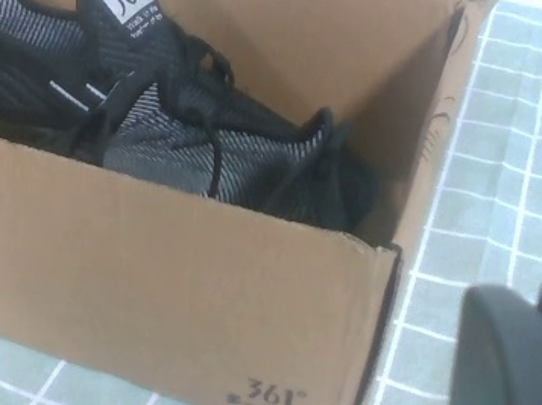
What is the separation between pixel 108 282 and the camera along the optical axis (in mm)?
385

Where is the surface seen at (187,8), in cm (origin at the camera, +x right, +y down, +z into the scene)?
(-5.0, -11.7, 55.1)

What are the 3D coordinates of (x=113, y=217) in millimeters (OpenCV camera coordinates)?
(-62, 6, 361)

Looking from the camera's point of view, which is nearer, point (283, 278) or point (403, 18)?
point (283, 278)

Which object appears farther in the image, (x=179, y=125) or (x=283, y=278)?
(x=179, y=125)

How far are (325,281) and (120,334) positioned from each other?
10.9cm

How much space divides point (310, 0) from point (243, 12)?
1.65 inches

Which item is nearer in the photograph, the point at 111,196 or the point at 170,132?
the point at 111,196

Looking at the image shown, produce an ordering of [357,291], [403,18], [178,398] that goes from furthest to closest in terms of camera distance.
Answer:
[403,18] > [178,398] > [357,291]

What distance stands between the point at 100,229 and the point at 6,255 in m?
0.057

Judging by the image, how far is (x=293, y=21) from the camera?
0.535m

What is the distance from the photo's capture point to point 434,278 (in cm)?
51.2

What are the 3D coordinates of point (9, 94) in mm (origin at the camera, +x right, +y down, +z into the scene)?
(-146, -61, 506)

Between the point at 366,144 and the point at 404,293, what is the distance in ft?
0.355

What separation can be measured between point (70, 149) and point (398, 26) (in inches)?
7.66

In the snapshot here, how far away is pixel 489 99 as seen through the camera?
0.656 m

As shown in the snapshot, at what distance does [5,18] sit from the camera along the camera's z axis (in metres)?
0.505

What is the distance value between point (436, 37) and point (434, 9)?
0.016 m

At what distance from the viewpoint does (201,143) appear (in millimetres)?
465

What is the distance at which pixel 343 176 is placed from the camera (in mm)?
496

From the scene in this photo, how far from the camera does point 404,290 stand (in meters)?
0.502

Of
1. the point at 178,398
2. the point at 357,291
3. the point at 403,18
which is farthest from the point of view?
the point at 403,18

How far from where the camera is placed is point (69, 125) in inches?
19.56
